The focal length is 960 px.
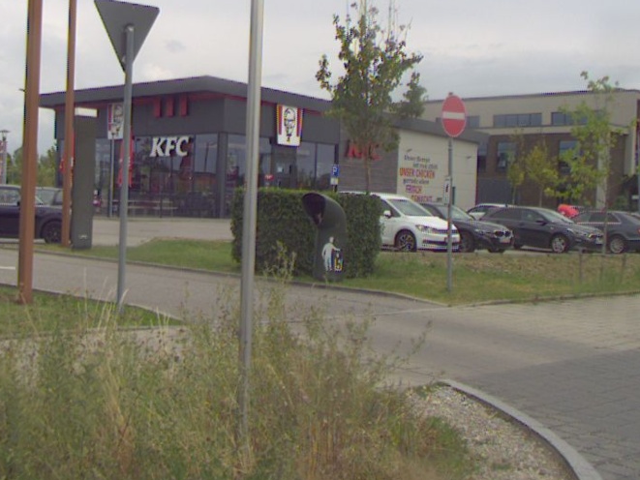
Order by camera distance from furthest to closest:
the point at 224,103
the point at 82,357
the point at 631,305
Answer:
the point at 224,103 → the point at 631,305 → the point at 82,357

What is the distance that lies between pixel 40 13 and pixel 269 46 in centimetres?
737

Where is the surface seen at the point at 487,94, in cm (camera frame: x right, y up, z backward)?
(1287, 1120, -8003)

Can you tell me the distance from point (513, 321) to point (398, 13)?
789 cm

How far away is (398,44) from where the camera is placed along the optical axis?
18.2 metres

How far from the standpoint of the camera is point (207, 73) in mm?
44733

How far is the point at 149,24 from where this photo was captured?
10.2m

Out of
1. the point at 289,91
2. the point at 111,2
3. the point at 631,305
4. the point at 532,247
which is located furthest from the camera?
the point at 289,91

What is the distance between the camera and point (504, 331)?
1121cm

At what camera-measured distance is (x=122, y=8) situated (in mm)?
9999

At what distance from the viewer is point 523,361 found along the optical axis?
30.3ft

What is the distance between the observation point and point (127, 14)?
33.0ft

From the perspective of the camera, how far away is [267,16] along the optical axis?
175 inches

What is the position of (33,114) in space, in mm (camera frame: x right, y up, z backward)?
(-3358, 1425, -10888)

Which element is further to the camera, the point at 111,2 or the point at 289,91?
the point at 289,91

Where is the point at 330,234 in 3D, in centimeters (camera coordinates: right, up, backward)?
(12, 9, -1544)

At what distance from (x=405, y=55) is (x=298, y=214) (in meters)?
3.63

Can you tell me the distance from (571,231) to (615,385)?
25.3m

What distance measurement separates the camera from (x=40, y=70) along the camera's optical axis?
10.9m

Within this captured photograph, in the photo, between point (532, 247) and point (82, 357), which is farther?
point (532, 247)

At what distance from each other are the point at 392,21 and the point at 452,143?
43.8 m

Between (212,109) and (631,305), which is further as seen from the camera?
(212,109)

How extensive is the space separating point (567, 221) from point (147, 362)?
27.3 metres
